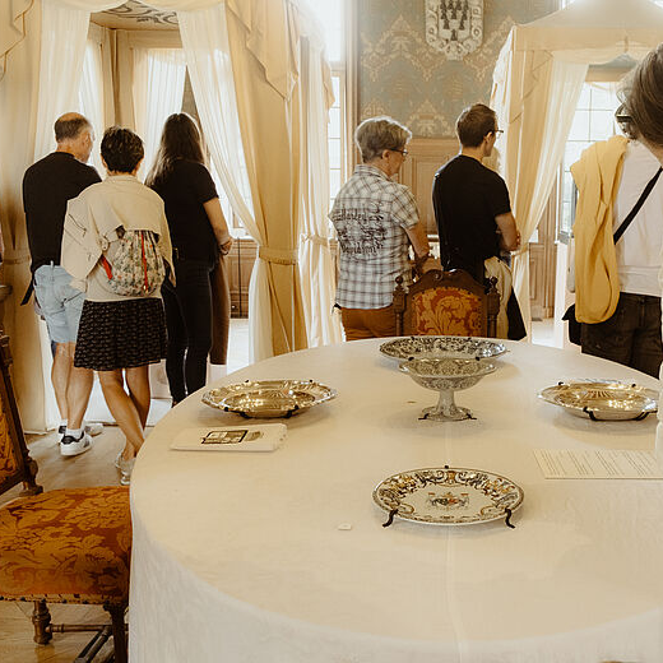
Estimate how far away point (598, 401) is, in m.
1.971
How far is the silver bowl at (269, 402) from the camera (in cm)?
201.8
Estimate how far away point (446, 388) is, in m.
1.875
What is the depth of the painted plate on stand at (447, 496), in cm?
132.5
